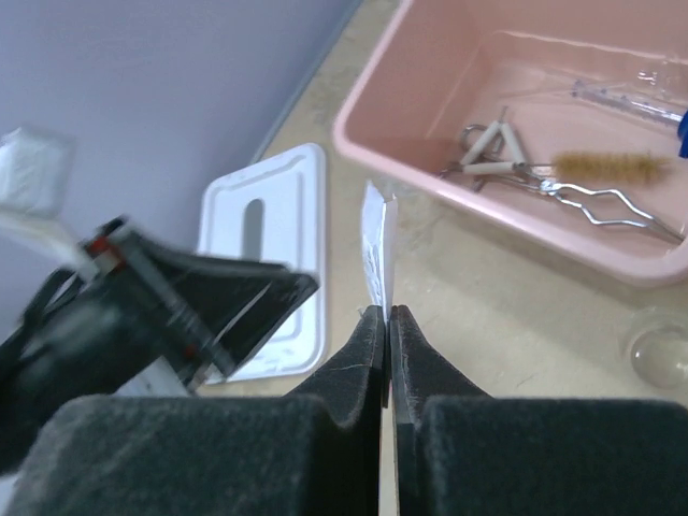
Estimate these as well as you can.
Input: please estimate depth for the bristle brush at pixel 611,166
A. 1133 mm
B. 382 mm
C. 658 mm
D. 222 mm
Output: B. 382 mm
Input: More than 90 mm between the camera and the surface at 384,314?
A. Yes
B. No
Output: A. Yes
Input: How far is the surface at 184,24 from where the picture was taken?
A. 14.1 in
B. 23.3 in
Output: B. 23.3 in
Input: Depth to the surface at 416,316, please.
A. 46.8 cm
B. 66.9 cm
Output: A. 46.8 cm
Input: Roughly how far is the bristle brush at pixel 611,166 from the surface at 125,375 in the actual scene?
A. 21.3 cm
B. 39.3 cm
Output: B. 39.3 cm
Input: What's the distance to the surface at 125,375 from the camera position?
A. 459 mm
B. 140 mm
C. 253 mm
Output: C. 253 mm
